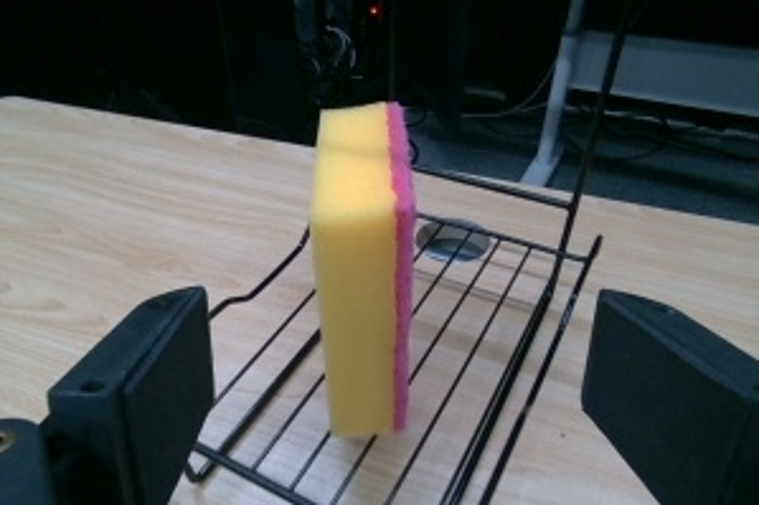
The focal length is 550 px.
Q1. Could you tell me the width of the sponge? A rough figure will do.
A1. 29 millimetres

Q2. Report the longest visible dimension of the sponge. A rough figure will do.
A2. 124 millimetres

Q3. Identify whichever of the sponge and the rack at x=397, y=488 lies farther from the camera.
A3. the rack

